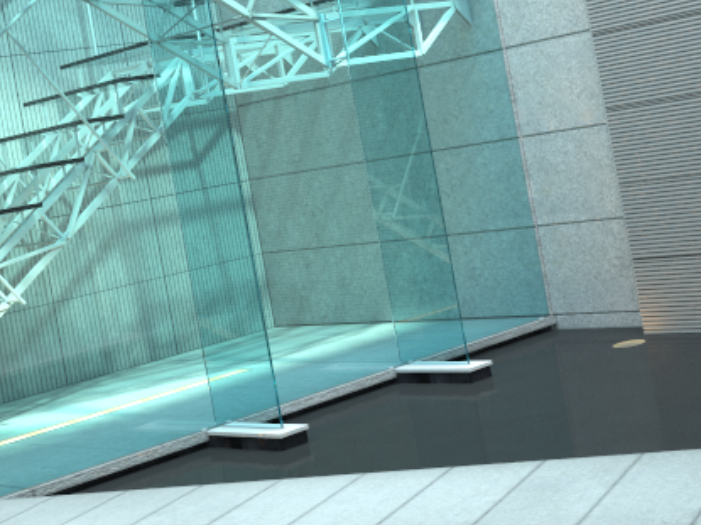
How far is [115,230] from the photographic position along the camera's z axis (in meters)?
5.24

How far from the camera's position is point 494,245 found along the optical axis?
6513mm

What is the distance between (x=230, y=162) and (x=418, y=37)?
1459 millimetres

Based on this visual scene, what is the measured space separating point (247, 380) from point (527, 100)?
6.76 feet

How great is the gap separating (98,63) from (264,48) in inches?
29.6

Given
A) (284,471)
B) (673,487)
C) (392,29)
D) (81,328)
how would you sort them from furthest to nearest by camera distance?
(392,29), (81,328), (284,471), (673,487)

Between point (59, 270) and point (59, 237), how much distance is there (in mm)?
113

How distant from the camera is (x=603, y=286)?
21.3 ft

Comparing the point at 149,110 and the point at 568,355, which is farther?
the point at 568,355

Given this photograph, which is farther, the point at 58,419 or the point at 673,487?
the point at 58,419

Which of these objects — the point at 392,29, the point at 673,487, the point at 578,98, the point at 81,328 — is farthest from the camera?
the point at 578,98

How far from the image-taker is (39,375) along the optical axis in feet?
16.5

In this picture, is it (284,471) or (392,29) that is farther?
(392,29)

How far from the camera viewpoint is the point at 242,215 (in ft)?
16.9

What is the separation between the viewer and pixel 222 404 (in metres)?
5.43

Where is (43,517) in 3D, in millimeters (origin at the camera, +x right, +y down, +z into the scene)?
(-900, 741, 4512)

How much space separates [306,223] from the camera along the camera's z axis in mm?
5820

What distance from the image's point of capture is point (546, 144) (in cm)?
656

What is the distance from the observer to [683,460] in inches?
150

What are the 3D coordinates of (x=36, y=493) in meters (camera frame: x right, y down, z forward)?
(-1.02, 0.74, 4.97)

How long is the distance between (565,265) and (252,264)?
1.94 meters

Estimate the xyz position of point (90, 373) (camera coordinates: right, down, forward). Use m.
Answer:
(-0.88, 0.37, 5.15)

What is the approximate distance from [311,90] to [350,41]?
28cm
